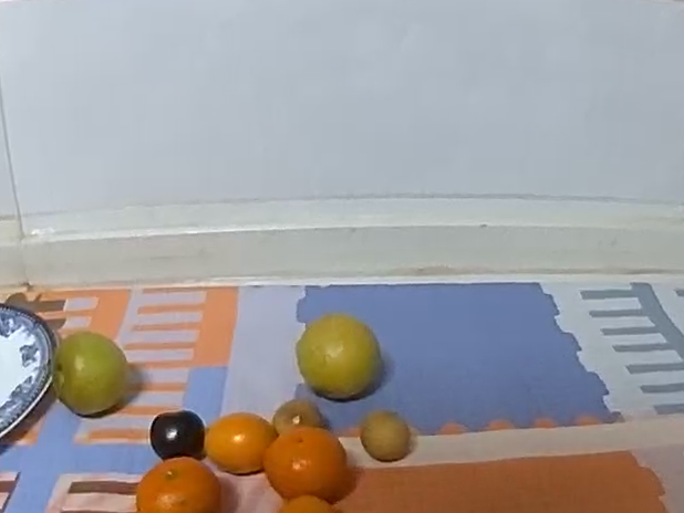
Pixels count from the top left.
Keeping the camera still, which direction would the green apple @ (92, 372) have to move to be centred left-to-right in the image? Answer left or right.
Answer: Right
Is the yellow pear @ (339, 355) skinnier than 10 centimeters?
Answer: Yes
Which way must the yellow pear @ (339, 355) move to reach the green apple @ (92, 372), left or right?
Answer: Left
